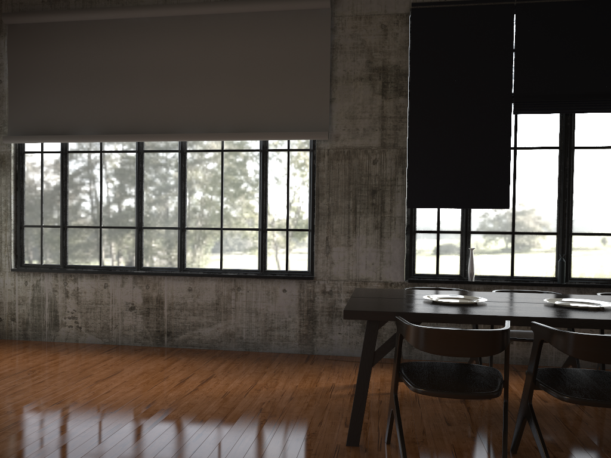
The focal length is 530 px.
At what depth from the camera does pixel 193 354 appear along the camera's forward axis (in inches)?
264

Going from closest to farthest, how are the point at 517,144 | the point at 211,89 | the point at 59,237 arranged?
the point at 517,144 → the point at 211,89 → the point at 59,237

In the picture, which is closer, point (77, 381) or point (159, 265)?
point (77, 381)

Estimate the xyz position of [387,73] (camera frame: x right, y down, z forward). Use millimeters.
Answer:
(1018, -2141, 6565)

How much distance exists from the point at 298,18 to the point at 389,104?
1589 millimetres

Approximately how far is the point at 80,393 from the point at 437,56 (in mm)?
5488

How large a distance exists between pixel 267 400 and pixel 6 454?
2128mm

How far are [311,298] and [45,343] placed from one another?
372 cm

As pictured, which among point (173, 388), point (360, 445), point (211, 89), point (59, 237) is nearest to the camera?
point (360, 445)

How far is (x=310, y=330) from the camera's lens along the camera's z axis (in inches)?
267

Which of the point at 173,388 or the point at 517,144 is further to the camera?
the point at 517,144

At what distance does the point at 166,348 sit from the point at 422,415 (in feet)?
12.3

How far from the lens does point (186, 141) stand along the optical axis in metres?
6.85

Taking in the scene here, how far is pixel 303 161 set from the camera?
270 inches

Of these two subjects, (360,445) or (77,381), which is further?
(77,381)

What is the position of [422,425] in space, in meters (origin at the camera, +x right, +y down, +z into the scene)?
(0.95, 1.47, 4.33)

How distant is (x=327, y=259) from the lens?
673cm

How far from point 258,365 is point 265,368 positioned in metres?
0.16

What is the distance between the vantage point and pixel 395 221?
6.59 meters

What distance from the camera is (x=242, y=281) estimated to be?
6.91 m

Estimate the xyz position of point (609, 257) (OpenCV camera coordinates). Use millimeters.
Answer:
(3638, 142, 6329)

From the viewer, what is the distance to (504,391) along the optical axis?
361cm

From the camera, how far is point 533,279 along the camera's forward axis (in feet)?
21.1
